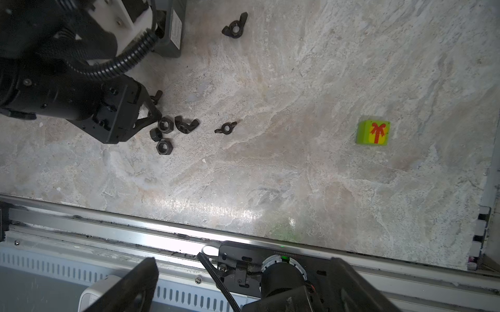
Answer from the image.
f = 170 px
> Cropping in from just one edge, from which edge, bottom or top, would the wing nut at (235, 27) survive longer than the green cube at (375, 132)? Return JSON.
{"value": "bottom"}
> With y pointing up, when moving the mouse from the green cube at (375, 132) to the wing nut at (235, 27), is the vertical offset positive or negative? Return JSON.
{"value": "positive"}
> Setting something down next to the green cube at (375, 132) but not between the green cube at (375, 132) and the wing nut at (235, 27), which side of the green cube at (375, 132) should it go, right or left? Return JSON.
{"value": "right"}
